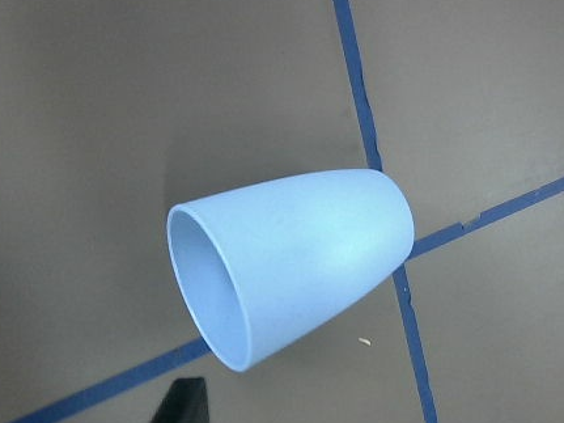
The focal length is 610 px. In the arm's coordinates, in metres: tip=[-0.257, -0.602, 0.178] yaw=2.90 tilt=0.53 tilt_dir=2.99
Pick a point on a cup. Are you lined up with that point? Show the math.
Cup: at (274, 256)
Spot straight below the gripper: (254, 304)
Offset right in the picture ~ 0.011 m
Offset up in the picture ~ 0.018 m
Picture right, in the arm's axes = (cos(yaw), sin(yaw)) = (cos(2.90), sin(2.90)) = (-0.971, 0.239)
Picture up, in the arm's axes = (-sin(yaw), cos(yaw)) = (-0.239, -0.971)
Move = offset right * picture right + offset up * picture up = 0.011 * (-0.971, 0.239) + 0.018 * (-0.239, -0.971) = (-0.015, -0.015) m
Target = tip + move = (-0.257, -0.602) + (-0.015, -0.015) = (-0.272, -0.617) m
Length of the move = sqrt((-0.015)**2 + (-0.015)**2) = 0.021 m
Lined up (within 0.02 m)? 0.021 >= 0.02, so no
